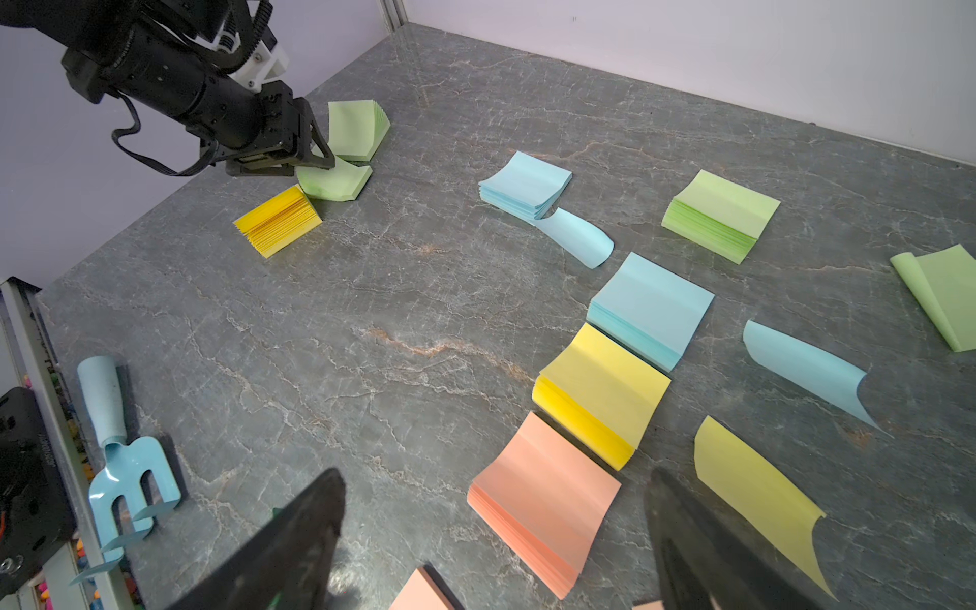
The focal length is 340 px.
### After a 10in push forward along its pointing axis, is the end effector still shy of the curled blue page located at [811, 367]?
Nope.

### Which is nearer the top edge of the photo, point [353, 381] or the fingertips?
Point [353, 381].

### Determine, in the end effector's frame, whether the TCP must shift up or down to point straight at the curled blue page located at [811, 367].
Down.

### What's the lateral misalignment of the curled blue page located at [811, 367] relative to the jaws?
Right 0.239m.

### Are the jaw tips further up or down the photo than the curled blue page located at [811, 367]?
Down.

